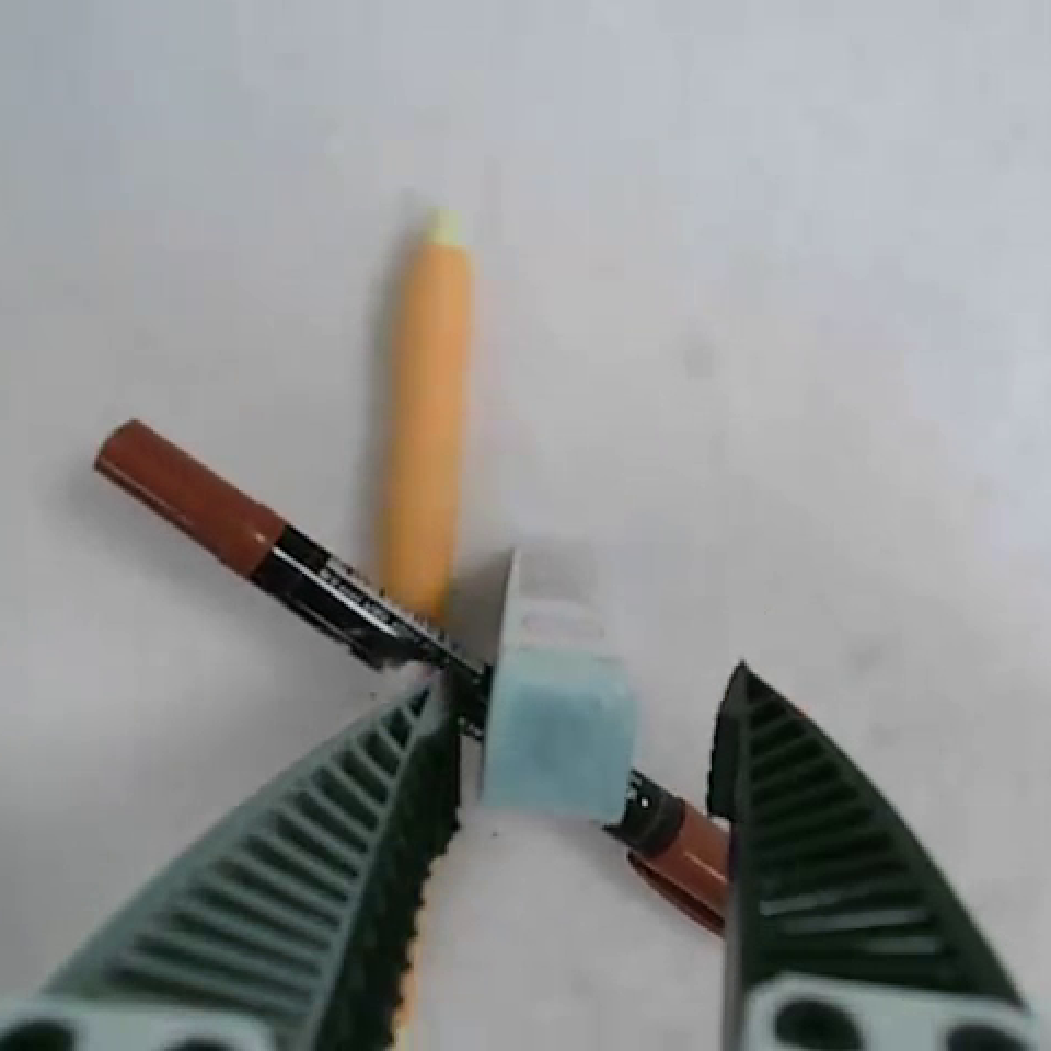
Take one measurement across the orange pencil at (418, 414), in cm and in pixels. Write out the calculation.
Real size ≈ 1.1 cm
Edges: (392, 413), (462, 418)
Apparent size = √((462 - 392)² + (418 - 413)²) = 70 px
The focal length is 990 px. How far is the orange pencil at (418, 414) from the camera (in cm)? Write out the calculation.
Depth = focal length · real size / apparent size = 990 · 1.1 / 70 = 15.6 cm
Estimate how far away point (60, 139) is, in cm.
15.2
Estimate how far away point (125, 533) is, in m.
0.164
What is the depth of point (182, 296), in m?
0.156
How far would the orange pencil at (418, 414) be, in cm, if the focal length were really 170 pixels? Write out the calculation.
Depth = focal length · real size / apparent size = 170 · 1.1 / 70 = 2.7 cm
